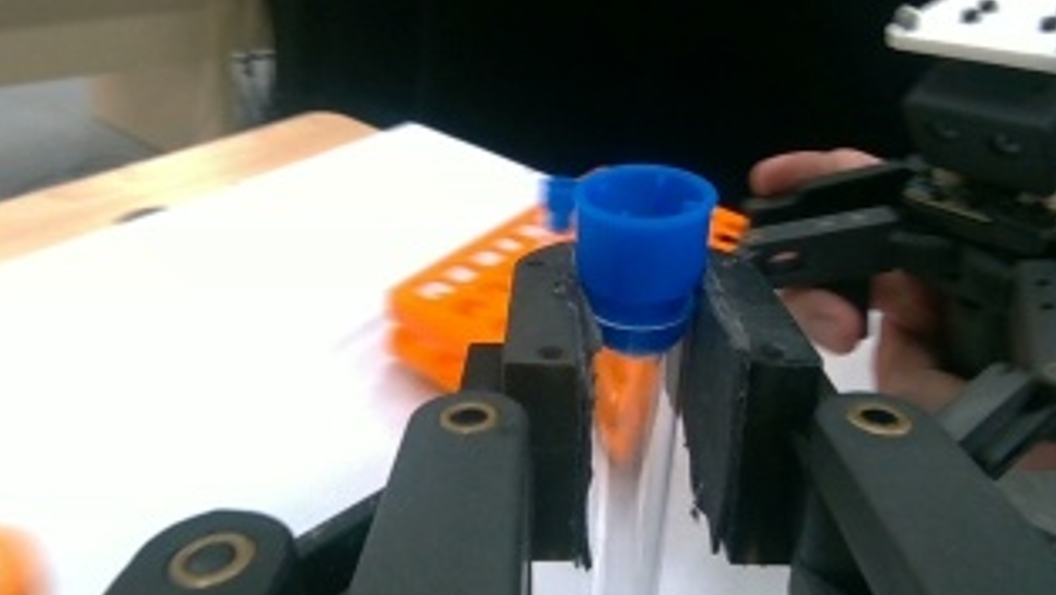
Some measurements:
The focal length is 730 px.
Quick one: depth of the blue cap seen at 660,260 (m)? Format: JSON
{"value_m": 0.093}
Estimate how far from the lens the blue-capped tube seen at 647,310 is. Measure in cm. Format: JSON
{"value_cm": 9.6}
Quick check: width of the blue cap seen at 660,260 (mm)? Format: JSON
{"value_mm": 17}
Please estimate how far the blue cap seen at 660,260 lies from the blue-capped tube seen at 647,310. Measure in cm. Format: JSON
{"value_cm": 0.7}
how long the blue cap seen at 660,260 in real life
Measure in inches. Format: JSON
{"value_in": 1.0}
